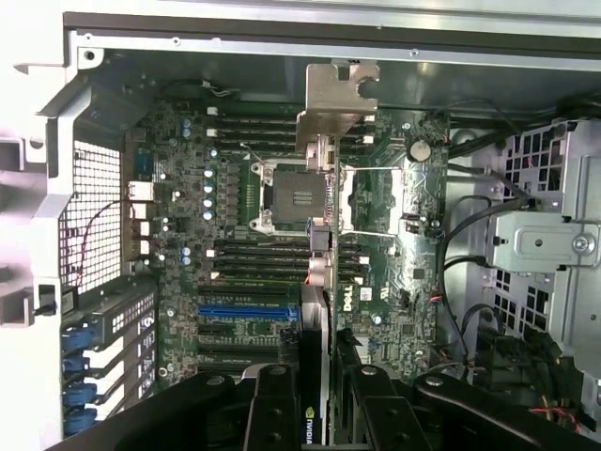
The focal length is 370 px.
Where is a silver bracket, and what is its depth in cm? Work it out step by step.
Position in the image: (531, 241)
Edge pixels: (543, 272), (545, 212)
Apparent span = √((545 - 543)² + (272 - 212)²) = 60 px
Actual span ≈ 4.8 cm
Distance from the camera = focal length · actual span / apparent span = 370 · 4.8 / 60 = 29.6 cm
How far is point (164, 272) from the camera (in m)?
0.372
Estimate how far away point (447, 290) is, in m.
0.390
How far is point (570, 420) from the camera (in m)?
0.291
